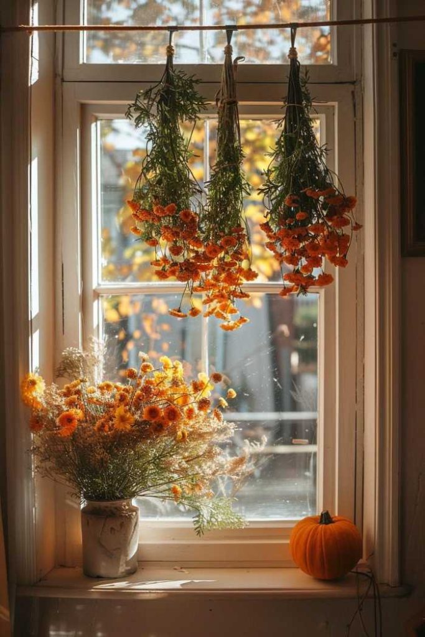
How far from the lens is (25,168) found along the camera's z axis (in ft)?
5.70

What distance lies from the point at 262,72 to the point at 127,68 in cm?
42

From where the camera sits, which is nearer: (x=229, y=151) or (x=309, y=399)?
(x=229, y=151)

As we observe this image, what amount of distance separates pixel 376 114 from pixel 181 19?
2.30 feet

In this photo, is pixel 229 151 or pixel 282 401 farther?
pixel 282 401

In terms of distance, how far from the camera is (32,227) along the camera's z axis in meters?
1.77

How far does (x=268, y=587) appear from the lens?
1760 millimetres

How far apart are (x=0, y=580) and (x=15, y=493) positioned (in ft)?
0.80

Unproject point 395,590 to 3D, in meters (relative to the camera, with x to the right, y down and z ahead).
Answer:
(0.53, 0.79, 1.75)

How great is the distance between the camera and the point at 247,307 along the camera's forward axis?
77.0 inches

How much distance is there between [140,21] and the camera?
1.93 metres

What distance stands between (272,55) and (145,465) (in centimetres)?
133

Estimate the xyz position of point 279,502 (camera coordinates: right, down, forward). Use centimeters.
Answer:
(22, 60, 196)

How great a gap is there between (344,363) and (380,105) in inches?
30.8

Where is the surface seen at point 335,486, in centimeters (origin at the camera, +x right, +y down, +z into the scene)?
(39, 53, 192)

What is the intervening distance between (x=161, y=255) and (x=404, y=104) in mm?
856

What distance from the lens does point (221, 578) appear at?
1831 millimetres

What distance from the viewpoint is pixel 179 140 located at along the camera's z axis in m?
1.69

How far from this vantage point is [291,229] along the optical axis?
156 centimetres

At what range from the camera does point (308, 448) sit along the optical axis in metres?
1.96
